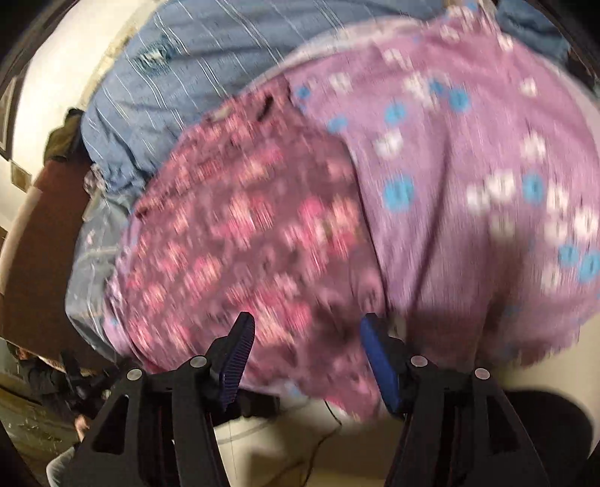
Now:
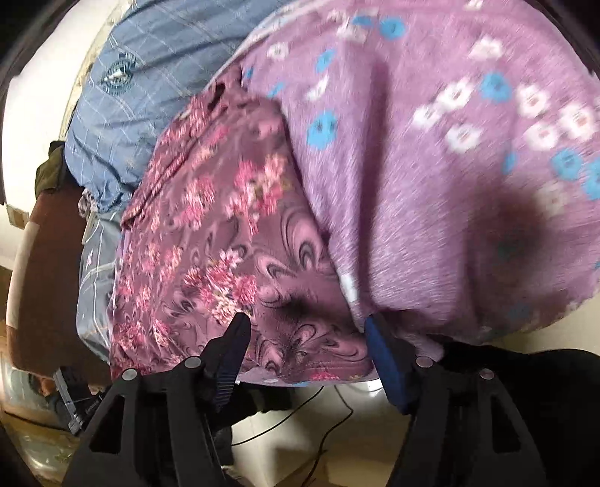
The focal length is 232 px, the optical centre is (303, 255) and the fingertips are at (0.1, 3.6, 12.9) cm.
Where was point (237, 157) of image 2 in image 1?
[304, 191]
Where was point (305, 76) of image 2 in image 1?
[370, 121]
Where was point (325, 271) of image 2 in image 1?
[381, 314]
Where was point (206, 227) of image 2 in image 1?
[257, 249]
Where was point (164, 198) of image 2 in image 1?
[199, 203]
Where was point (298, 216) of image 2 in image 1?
[367, 266]
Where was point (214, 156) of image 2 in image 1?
[270, 179]
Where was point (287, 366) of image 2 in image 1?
[315, 384]
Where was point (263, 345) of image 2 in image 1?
[299, 364]
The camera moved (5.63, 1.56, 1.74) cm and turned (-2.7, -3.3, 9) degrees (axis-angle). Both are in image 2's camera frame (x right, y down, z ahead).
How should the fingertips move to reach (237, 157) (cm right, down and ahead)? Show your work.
Same point in image 1: (304, 191)
Lens distortion: too large to triangulate
Depth by eye ≈ 17.3 cm
Right of the camera ≈ -5.4 cm
Down from the camera ≈ -8.0 cm
From the fingertips = (right, down, depth) − fingertips = (-5.4, -8.0, 17.3) − (0.1, 3.6, 12.9) = (-5.5, -11.6, 4.4) cm
If I closed now, would that point be between the fingertips? no
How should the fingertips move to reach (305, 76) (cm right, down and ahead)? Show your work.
Same point in image 1: (370, 121)
Lens distortion: too large to triangulate
Depth by eye ≈ 15.6 cm
Right of the camera ≈ 0.1 cm
Down from the camera ≈ -15.5 cm
From the fingertips = (right, down, depth) − fingertips = (0.1, -15.5, 15.6) − (0.1, 3.6, 12.9) = (0.0, -19.1, 2.7) cm
If I closed now, would that point be between the fingertips? no
